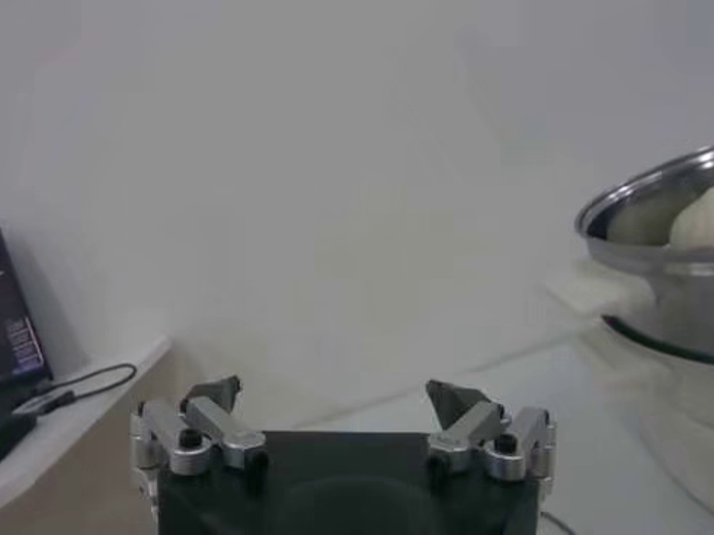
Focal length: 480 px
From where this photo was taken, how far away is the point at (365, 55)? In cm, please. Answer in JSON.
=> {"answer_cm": 61}
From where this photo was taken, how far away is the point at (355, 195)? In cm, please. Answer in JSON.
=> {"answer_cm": 64}
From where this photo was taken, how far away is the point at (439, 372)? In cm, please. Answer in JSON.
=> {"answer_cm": 68}
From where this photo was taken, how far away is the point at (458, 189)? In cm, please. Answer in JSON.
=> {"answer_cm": 63}
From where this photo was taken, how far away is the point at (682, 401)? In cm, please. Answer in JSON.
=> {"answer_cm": 34}
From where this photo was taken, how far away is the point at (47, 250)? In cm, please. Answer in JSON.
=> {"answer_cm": 67}
